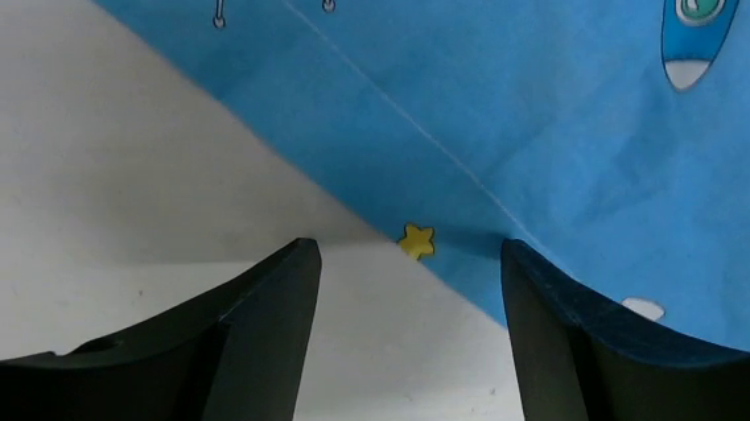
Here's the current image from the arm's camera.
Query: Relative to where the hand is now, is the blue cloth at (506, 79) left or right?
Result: The answer is right.
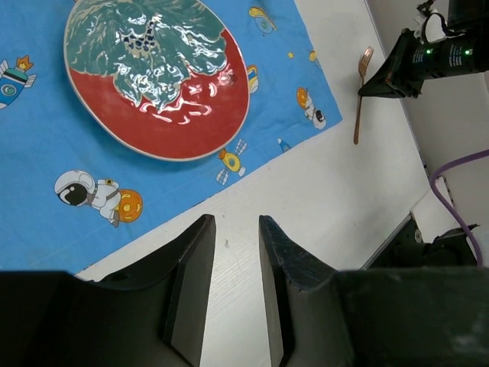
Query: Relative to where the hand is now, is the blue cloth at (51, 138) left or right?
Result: The answer is left.
